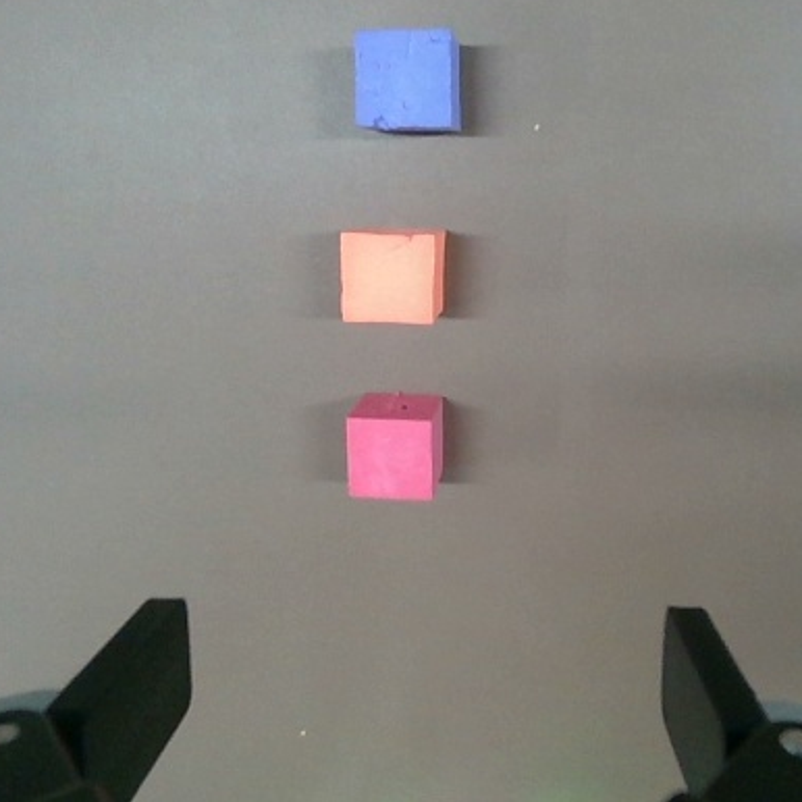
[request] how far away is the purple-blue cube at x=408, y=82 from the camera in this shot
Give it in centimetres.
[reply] Depth: 50.2 cm.
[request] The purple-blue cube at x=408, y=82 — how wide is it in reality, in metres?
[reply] Probably around 0.067 m.
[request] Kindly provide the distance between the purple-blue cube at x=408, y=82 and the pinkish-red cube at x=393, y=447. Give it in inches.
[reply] About 9.5 in, straight-line.
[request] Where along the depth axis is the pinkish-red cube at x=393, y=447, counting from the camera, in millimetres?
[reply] About 557 mm from the camera.
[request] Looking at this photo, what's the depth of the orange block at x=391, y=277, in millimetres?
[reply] 529 mm, roughly.
